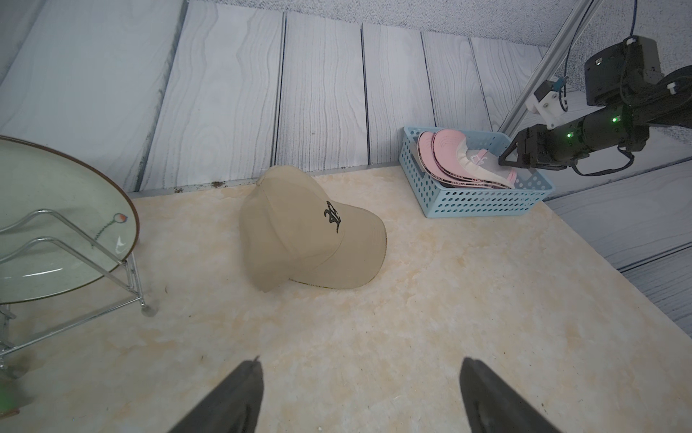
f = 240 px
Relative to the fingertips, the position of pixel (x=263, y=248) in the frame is higher.
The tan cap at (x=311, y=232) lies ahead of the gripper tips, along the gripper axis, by 23.0 cm.
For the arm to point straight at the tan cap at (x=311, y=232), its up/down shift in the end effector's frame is 6.5 cm down.
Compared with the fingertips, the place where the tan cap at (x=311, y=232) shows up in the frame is higher.
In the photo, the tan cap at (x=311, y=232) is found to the left of the gripper.
